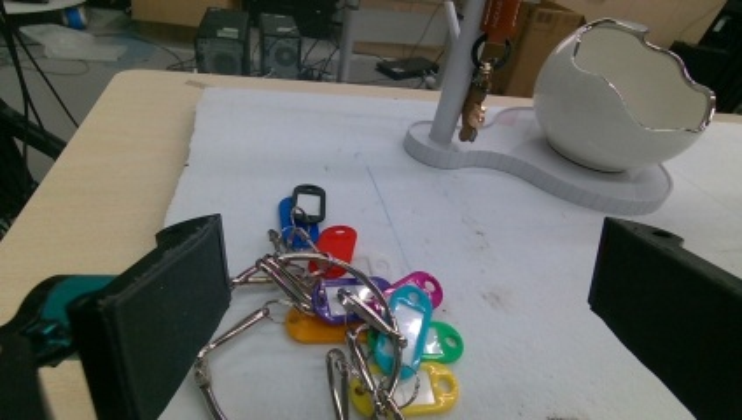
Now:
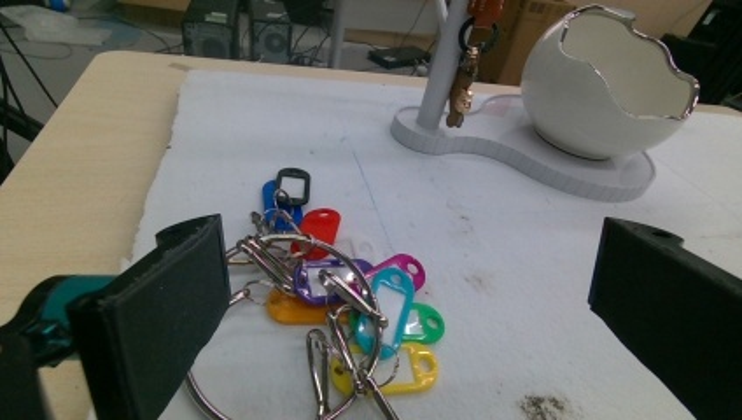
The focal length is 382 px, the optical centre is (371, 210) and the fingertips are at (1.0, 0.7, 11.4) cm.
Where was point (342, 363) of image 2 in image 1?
[362, 383]
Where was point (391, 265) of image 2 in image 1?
[408, 282]
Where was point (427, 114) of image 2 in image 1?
[440, 129]
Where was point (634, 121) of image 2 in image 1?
[650, 134]
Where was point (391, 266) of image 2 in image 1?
[408, 284]
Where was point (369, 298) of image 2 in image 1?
[387, 317]
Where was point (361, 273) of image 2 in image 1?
[378, 291]
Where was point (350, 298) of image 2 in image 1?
[369, 317]
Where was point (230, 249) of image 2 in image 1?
[247, 266]
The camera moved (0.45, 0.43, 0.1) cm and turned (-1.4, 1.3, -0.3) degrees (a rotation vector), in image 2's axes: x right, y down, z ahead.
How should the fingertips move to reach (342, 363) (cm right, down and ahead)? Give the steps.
In image 1: (362, 383)
Lens distortion: small
Without the rotation = (362, 383) rotated by (1.4, -1.3, 0.3) degrees = (353, 372)
Shift in x = 353 − 342 = 11 px
Pixels from centre = 353 − 371 = -18 px
Depth = (focal length × move right − pixels from centre × move ahead) / shift = (382 × 0.45 − (-18) × 0.1) / 11 = (171.9 − (-1.8)) / 11 = 173.7 / 11 = 15.8 cm
Right of the camera = (x − centre x) × depth / focal length = (342 − 371) × 15.8 / 382 = -1.2 cm
Down from the camera = (y − centre y) × depth / focal length = (363 − 210) × 15.8 / 382 = 6.3 cm
Offset = (right, down, depth) − fingertips = (-1.2, 6.3, 15.8) − (1.0, 0.7, 11.4) = (-2.2, 5.6, 4.4) cm
Is that point where the fingertips would close? no
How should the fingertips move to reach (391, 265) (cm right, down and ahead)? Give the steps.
In image 1: (408, 282)
Lens distortion: small
Without the rotation = (408, 282) rotated by (1.4, -1.3, 0.3) degrees = (399, 272)
Shift in x = 399 − 391 = 8 px, too small to triangulate
Depth by eye ≈ 20.2 cm
Right of the camera = (x − centre x) × depth / focal length = (391 − 371) × 20.2 / 382 = 1.1 cm
Down from the camera = (y − centre y) × depth / focal length = (265 − 210) × 20.2 / 382 = 2.9 cm
Offset = (right, down, depth) − fingertips = (1.1, 2.9, 20.2) − (1.0, 0.7, 11.4) = (0.1, 2.2, 8.8) cm
Is that point where the fingertips would close? no
